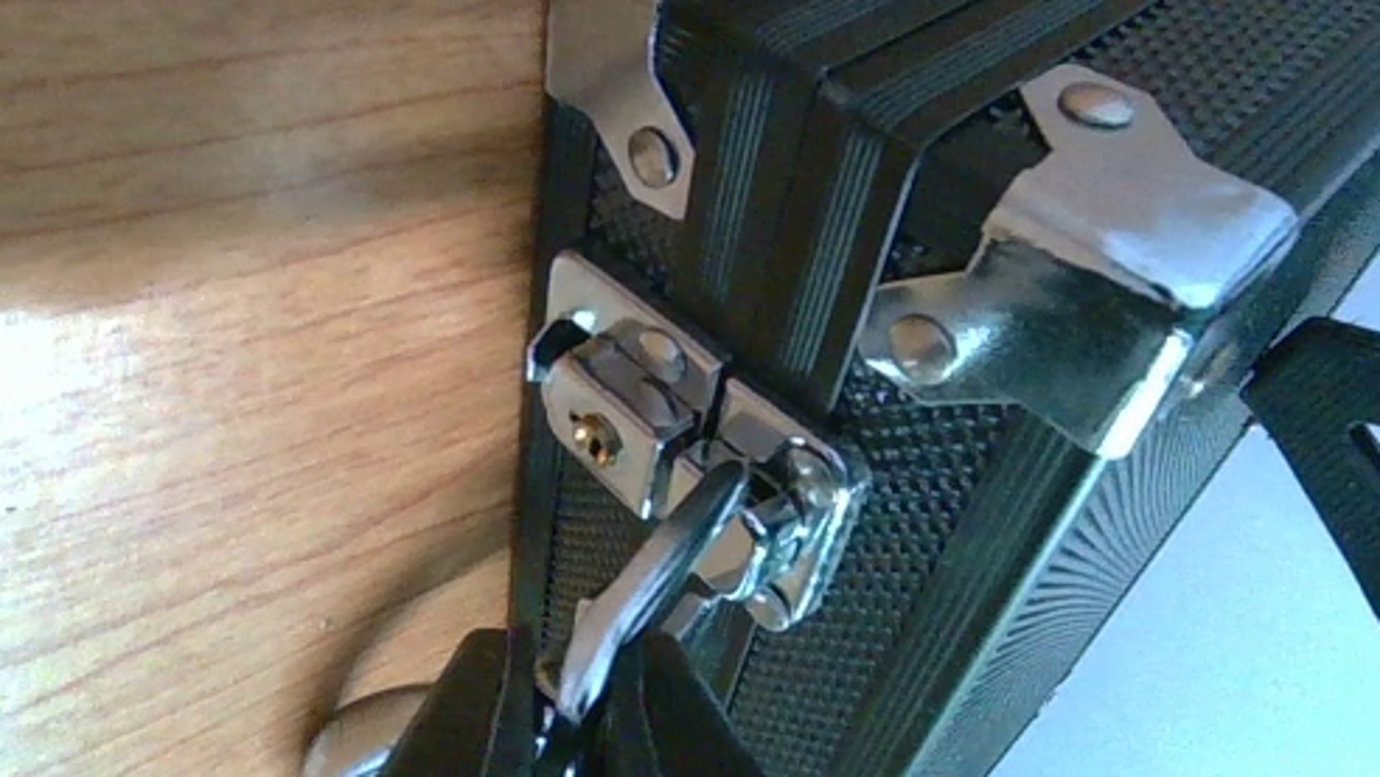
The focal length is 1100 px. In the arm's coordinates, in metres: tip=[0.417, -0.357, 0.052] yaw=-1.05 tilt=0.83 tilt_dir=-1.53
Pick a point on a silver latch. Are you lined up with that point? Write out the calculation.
Silver latch: pixel (640, 396)
Where the gripper would land if it went straight down: (313, 435)
Offset right in the image ≈ 0.024 m
Offset up in the image ≈ 0.007 m
Image right, in the arm's axes = (cos(yaw), sin(yaw)) = (cos(-1.05), sin(-1.05)) = (0.498, -0.867)
Image up, in the arm's axes = (-sin(yaw), cos(yaw)) = (0.867, 0.498)
Move = offset right × image right + offset up × image up = 0.024 × (0.498, -0.867) + 0.007 × (0.867, 0.498) = (0.018, -0.017) m
New position = tip + move = (0.417, -0.357) + (0.018, -0.017) = (0.435, -0.374) m
Distance to move = √(0.018² + (-0.017)²) = 0.025 m
Lined up (within 0.02 m)? 0.025 ≥ 0.02, so no
